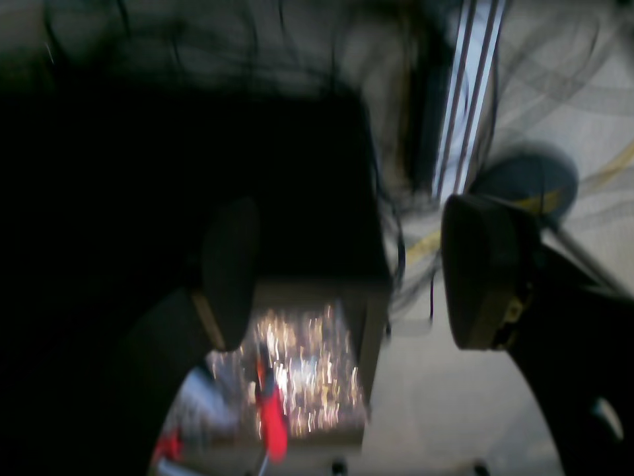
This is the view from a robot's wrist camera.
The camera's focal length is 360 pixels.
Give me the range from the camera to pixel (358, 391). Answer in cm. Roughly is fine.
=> 27 cm.
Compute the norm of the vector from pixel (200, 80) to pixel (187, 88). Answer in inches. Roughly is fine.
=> 1 in.
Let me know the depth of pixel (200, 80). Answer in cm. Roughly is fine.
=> 64 cm.
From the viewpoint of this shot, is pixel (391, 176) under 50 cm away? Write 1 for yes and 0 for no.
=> 0
